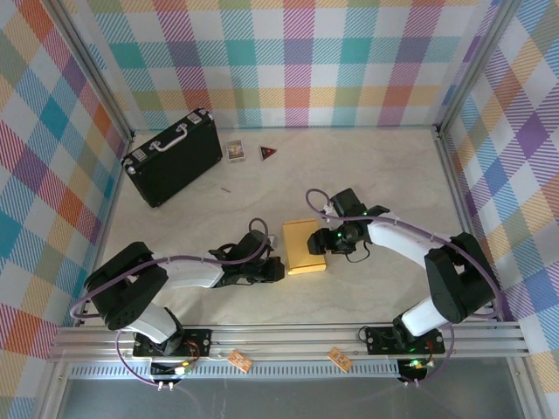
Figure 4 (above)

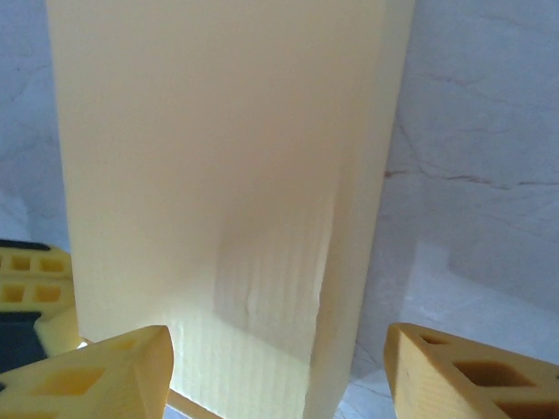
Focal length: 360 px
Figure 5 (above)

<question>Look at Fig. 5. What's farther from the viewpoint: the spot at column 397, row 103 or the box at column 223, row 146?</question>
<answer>spot at column 397, row 103</answer>
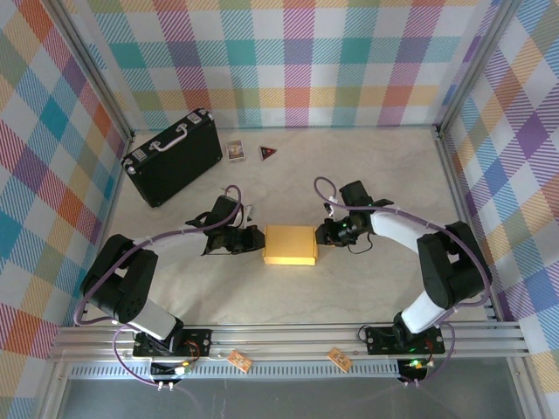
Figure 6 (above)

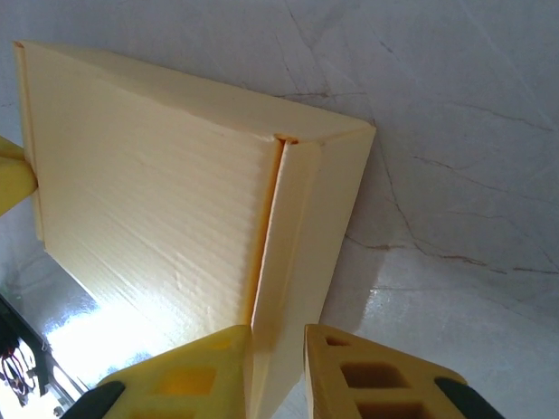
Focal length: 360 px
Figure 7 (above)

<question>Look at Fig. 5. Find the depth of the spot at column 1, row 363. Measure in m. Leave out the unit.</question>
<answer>0.140</answer>
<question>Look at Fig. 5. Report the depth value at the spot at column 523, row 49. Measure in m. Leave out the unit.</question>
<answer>0.092</answer>
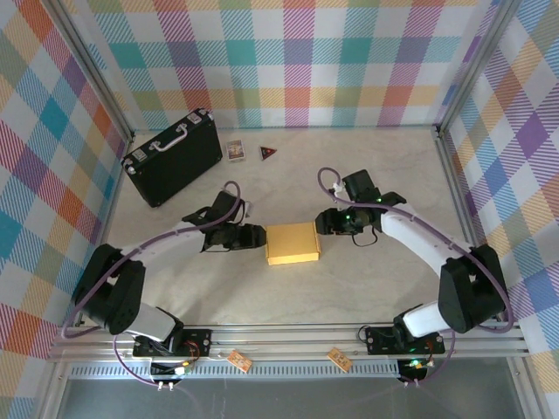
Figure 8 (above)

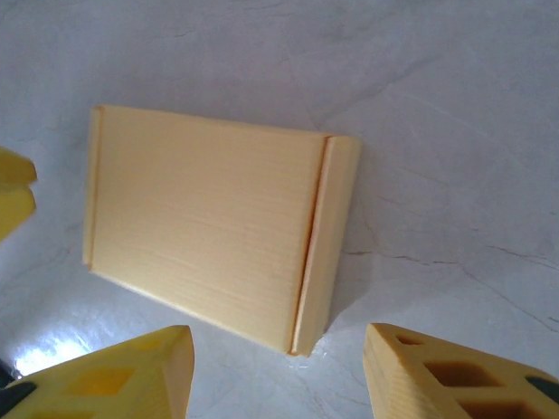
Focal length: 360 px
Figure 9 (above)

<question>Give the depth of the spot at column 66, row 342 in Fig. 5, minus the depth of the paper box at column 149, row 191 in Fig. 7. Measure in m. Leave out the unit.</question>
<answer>0.040</answer>
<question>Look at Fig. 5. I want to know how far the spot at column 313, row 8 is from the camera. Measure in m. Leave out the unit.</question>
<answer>0.071</answer>
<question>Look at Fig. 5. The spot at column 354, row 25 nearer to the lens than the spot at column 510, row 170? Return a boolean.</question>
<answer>true</answer>
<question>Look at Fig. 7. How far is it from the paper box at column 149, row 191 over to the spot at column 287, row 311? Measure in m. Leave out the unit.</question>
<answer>0.057</answer>
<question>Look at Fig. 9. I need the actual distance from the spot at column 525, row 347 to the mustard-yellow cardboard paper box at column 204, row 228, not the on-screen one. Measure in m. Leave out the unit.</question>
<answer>0.158</answer>
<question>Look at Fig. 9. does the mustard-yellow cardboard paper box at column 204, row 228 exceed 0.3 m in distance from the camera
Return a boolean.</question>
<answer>false</answer>
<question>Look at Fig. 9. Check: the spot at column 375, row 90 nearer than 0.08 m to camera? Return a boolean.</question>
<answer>false</answer>
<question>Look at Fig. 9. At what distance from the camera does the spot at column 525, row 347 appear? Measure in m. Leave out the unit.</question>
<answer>0.158</answer>
